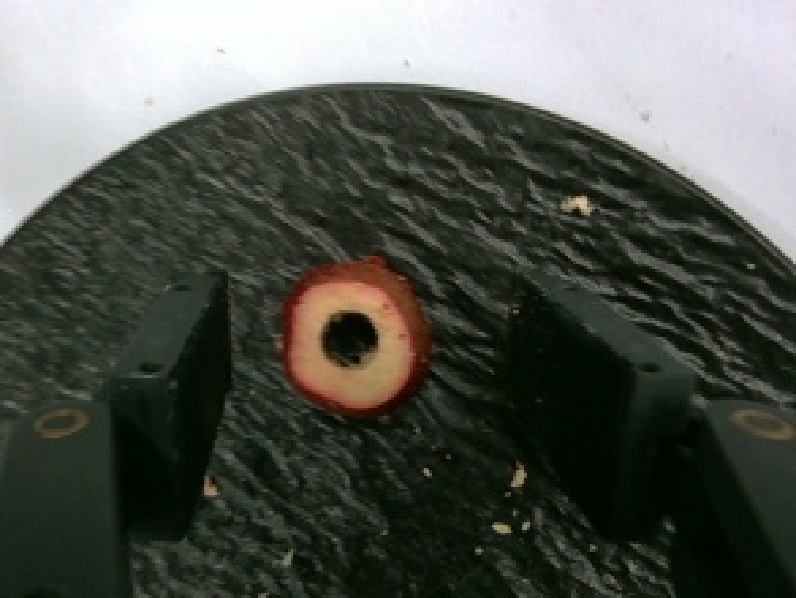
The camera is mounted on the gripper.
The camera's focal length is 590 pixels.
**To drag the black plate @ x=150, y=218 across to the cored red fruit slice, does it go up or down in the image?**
Down

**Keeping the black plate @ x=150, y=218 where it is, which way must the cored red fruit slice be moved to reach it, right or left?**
Left

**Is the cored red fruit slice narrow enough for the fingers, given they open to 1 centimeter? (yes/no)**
No

